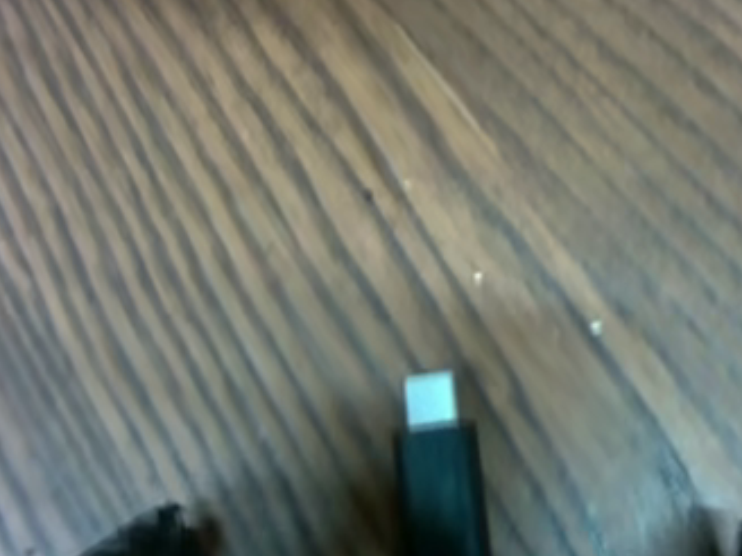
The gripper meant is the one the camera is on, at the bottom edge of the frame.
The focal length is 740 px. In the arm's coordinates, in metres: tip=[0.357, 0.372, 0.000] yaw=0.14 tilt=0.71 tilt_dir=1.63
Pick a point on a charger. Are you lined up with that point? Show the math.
Charger: at (442, 502)
Going straight down, the gripper lands at: (470, 552)
Error right in the image ≈ -0.003 m
Error up in the image ≈ 0.006 m
Image right, in the arm's axes = (cos(yaw), sin(yaw)) = (cos(0.14), sin(0.14)) = (0.990, 0.140)
Image up, in the arm's axes = (-sin(yaw), cos(yaw)) = (-0.140, 0.990)
Move = error right × image right + error up × image up = -0.003 × (0.990, 0.140) + 0.006 × (-0.140, 0.990) = (-0.004, 0.006) m
New position = tip + move = (0.357, 0.372) + (-0.004, 0.006) = (0.353, 0.378) m
Distance to move = √((-0.004)² + 0.006²) = 0.007 m
Lined up (within 0.02 m)? 0.007 < 0.02, so yes
